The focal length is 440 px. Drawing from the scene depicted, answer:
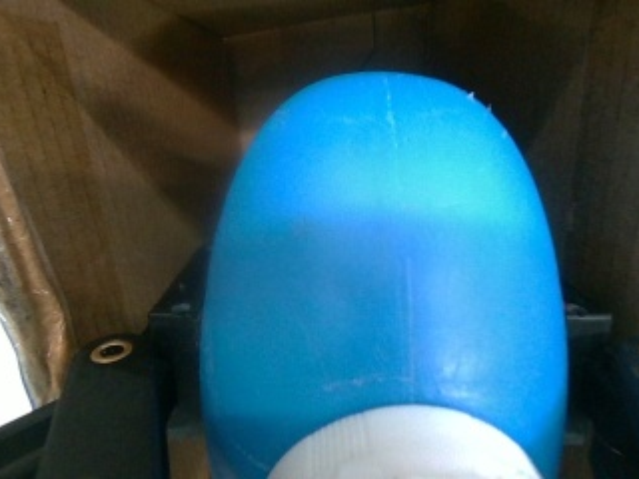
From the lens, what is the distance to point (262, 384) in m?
0.065

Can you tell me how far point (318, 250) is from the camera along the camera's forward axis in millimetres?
66

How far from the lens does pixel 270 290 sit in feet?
0.221

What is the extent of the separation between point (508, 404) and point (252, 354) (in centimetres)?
3.8

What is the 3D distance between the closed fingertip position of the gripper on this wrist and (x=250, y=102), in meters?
0.134

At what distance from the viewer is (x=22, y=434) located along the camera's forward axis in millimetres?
64

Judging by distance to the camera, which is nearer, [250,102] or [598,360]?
[598,360]

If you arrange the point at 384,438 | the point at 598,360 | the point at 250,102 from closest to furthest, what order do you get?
the point at 384,438
the point at 598,360
the point at 250,102

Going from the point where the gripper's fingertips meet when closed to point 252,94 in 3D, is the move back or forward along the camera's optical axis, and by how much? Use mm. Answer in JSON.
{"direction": "forward", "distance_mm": 101}

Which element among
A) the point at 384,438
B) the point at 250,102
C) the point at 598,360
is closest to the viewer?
the point at 384,438

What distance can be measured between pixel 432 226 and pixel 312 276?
0.020 m

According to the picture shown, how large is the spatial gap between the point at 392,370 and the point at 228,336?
26 millimetres

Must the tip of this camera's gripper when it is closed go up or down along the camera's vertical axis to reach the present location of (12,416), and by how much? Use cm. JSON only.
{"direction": "down", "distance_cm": 11.5}

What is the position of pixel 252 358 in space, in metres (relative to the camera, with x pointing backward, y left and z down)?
(-0.066, 0.010, 0.018)

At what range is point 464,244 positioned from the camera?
0.066 m

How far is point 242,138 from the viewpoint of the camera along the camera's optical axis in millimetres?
216

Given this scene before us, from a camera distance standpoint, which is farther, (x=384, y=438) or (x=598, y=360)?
(x=598, y=360)

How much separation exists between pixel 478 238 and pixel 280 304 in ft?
0.105

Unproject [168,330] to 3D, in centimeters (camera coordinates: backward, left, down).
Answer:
(-7.5, 2.6, 1.6)

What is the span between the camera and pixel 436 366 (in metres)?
0.061

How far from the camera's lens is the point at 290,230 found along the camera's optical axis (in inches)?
2.67

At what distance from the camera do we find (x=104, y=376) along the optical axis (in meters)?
0.064

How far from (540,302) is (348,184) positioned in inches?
1.40

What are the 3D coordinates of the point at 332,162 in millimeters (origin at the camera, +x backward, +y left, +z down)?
(-70, -2, -12)

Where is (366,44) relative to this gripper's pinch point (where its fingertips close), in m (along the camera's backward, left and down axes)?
(-0.095, -0.014, -0.101)
